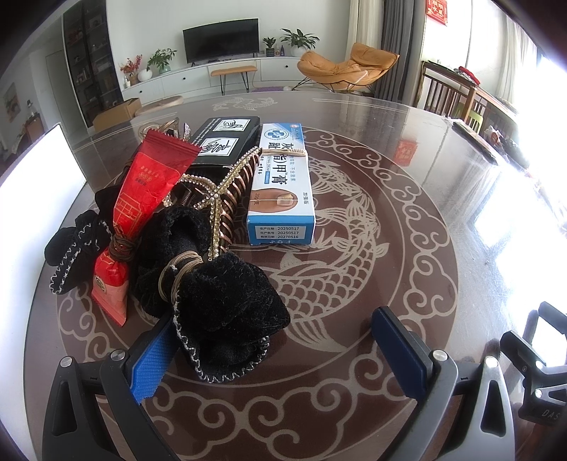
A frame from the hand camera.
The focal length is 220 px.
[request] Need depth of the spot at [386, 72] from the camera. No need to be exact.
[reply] Approximately 61in
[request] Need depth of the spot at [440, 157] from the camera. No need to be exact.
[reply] Approximately 8in
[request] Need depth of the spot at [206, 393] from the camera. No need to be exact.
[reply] Approximately 4in
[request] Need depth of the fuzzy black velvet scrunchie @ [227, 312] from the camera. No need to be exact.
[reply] Approximately 3in
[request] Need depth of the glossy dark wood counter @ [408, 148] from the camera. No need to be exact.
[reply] Approximately 8in
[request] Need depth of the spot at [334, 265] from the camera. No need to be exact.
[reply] Approximately 5in
